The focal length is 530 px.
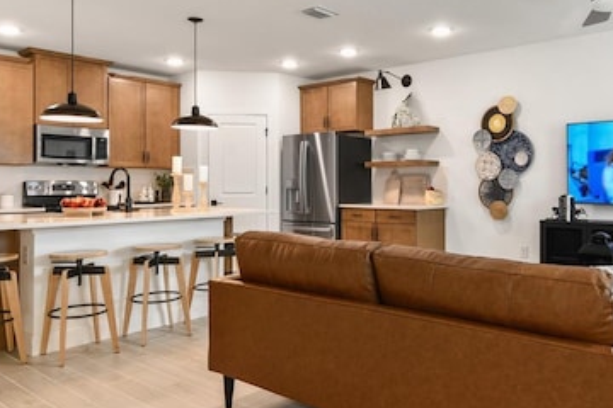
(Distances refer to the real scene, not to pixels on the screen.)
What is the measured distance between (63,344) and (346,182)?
3.61 meters

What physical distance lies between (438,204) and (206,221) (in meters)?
2.62

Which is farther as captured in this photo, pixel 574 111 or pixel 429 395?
pixel 574 111

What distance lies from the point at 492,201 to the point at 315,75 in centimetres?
295

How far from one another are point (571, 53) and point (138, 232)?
4307mm

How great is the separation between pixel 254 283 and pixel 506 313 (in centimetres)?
130

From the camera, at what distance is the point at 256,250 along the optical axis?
8.56ft

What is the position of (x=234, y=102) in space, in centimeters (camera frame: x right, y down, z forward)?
(-89, -131, 700)

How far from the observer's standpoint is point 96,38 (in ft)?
18.0

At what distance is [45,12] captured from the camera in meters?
4.67

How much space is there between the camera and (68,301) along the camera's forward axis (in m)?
4.18

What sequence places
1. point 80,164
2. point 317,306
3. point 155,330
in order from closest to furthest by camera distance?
point 317,306, point 155,330, point 80,164

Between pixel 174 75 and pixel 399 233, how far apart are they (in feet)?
12.2

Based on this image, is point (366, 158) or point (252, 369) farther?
point (366, 158)

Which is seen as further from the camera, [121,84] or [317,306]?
[121,84]

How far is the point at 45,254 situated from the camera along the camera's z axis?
3991mm

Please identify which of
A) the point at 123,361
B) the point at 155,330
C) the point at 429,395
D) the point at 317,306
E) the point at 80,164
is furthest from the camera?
the point at 80,164

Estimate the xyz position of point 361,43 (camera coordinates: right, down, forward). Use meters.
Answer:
(0.58, -1.66, 5.39)

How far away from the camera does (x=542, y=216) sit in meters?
5.18

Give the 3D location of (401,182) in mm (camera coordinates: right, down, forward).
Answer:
(1182, -266, 6483)

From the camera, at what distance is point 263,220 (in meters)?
6.96

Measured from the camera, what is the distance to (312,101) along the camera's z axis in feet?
22.9

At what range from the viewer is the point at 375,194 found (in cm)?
681
